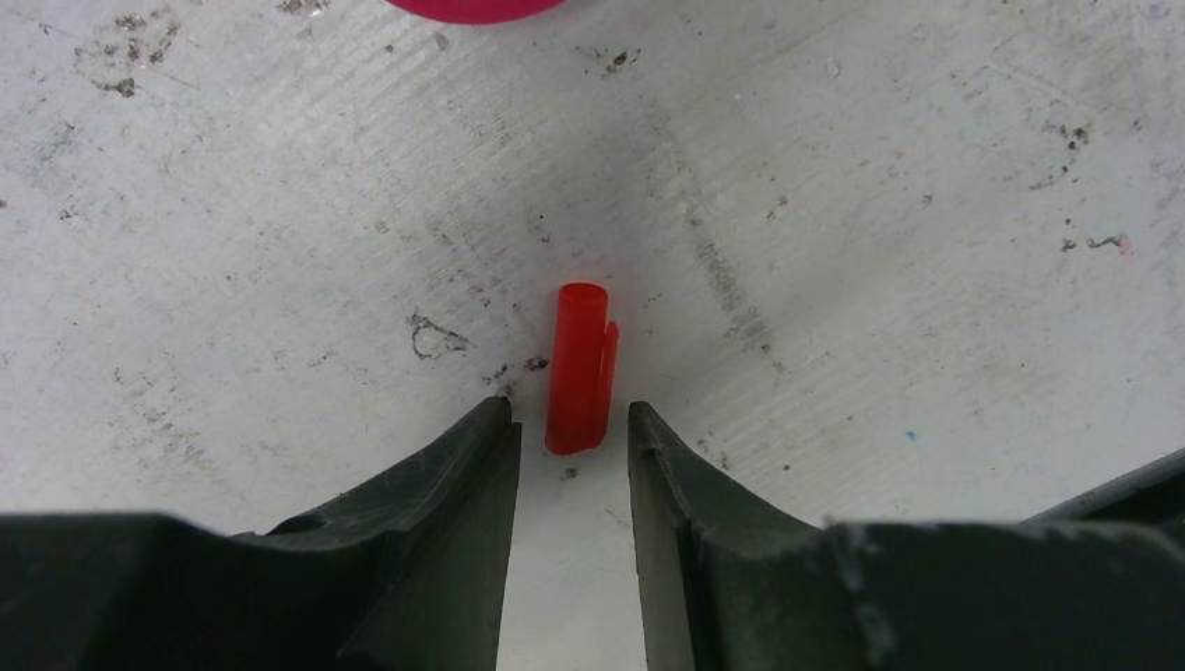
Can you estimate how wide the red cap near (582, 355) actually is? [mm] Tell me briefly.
The span of the red cap near (582, 355) from edge to edge is 15 millimeters.
